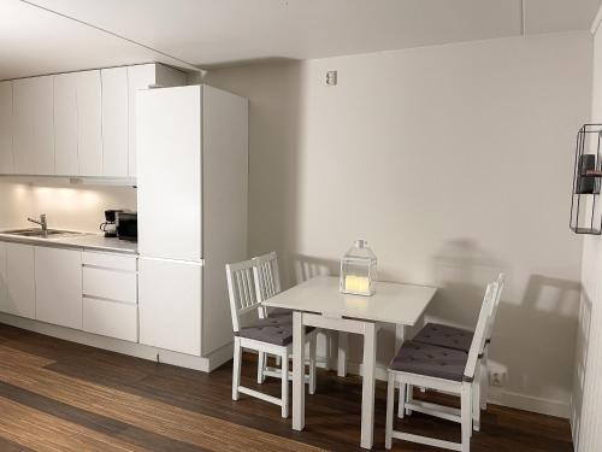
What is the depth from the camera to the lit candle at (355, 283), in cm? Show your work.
Edges: (343, 284), (370, 284)
True size parallel to the image plane ≈ 16.3 cm
Size in the image = 370 - 343 = 27 px
Focal length ≈ 460 px
Distance = focal length · true size / size in the image = 460 · 16.3 / 27 = 277.7 cm
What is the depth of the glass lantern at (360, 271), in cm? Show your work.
Edges: (360, 239), (355, 295)
True size parallel to the image plane ≈ 35.1 cm
Size in the image = √((360 - 355)² + (295 - 239)²) = 56 px
Distance = focal length · true size / size in the image = 460 · 35.1 / 56 = 288.3 cm
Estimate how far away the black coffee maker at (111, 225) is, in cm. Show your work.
Edges: (113, 209), (106, 237)
True size parallel to the image plane ≈ 26.6 cm
Size in the image = √((113 - 106)² + (237 - 209)²) = 29 px
Distance = focal length · true size / size in the image = 460 · 26.6 / 29 = 421.9 cm
